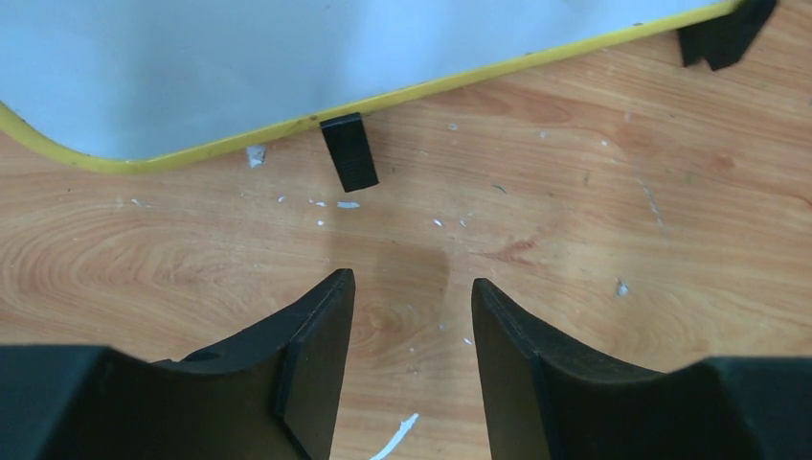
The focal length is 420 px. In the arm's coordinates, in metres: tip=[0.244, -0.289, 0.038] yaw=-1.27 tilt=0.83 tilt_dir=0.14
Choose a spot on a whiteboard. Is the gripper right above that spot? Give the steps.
Whiteboard: pixel (139, 79)
Spot straight below the gripper: (401, 274)
Offset right in the image ≈ -0.078 m
Offset up in the image ≈ 0.060 m
Image right, in the arm's axes = (cos(yaw), sin(yaw)) = (cos(-1.27), sin(-1.27)) = (0.296, -0.955)
Image up, in the arm's axes = (-sin(yaw), cos(yaw)) = (0.955, 0.296)
Move = offset right × image right + offset up × image up = -0.078 × (0.296, -0.955) + 0.060 × (0.955, 0.296) = (0.034, 0.092) m
Target = tip + move = (0.244, -0.289) + (0.034, 0.092) = (0.278, -0.197) m
Distance to move = √(0.034² + 0.092²) = 0.098 m
Lined up (within 0.02 m)? 0.098 ≥ 0.02, so no
